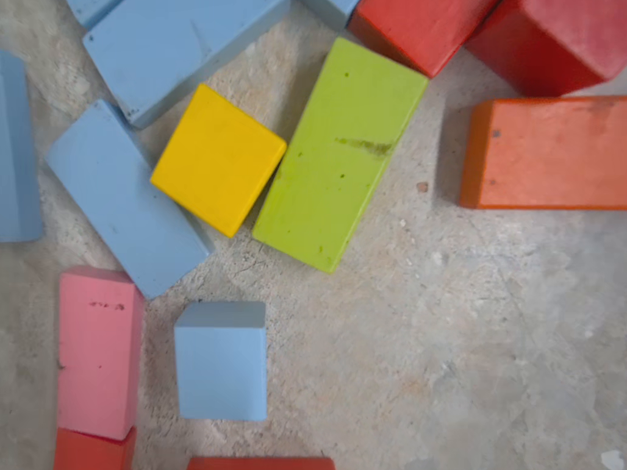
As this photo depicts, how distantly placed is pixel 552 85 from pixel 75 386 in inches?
6.96

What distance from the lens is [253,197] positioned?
0.119m

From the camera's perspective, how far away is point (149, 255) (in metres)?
0.130

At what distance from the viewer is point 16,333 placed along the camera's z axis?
14.2 centimetres

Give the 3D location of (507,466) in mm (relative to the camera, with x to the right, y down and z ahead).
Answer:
(69, 81, 163)

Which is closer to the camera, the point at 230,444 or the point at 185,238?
the point at 185,238

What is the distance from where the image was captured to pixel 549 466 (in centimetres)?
16.5

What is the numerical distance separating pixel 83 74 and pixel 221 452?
0.144 meters

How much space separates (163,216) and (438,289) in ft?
0.321

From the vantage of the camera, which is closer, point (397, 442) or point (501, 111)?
point (501, 111)

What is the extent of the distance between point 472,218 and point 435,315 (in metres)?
0.033

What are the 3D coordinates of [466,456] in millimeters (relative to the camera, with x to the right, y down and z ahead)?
(55, 78, 161)

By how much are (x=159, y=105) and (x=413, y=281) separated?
4.06 inches

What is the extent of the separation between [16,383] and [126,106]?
0.118 m

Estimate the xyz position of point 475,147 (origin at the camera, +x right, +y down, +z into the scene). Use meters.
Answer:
(0.047, -0.024, 0.145)

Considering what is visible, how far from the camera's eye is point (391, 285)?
0.153 m

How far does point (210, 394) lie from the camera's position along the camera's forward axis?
0.122 metres

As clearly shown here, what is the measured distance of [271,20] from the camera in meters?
0.135

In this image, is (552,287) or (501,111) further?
(552,287)

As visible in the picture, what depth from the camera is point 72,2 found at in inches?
4.70

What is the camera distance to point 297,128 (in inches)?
5.15
